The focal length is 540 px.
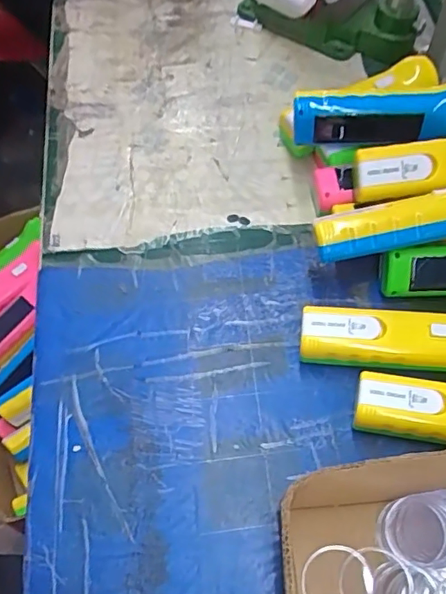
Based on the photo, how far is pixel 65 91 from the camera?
0.602 m

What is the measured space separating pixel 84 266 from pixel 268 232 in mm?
164

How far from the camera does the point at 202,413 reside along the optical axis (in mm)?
398

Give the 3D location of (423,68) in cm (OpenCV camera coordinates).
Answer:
(19.6, -21.9, 54.5)

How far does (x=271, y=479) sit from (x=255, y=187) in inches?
10.92

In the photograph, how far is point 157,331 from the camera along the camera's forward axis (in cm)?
43.8

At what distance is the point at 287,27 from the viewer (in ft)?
2.135

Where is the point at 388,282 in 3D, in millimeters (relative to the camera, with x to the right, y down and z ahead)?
(137, -12, 443)

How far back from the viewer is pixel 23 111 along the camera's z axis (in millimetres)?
1596

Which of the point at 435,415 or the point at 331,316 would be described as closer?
the point at 435,415

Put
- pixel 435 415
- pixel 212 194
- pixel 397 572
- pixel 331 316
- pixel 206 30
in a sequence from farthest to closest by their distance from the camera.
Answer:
1. pixel 206 30
2. pixel 212 194
3. pixel 331 316
4. pixel 435 415
5. pixel 397 572

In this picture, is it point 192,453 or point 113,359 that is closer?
point 192,453

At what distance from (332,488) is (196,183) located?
0.320m

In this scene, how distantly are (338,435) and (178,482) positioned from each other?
123 millimetres

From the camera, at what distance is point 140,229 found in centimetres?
49.8

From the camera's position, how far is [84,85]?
60.6 cm

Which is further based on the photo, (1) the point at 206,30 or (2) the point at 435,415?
(1) the point at 206,30

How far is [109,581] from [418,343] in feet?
0.897

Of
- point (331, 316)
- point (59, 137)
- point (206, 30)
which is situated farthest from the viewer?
point (206, 30)

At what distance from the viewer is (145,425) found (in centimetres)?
39.4

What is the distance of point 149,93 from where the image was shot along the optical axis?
60.3 centimetres

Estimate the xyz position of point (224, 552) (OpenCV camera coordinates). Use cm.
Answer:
(0.1, 17.3, 34.2)

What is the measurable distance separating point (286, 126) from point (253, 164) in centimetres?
4.9
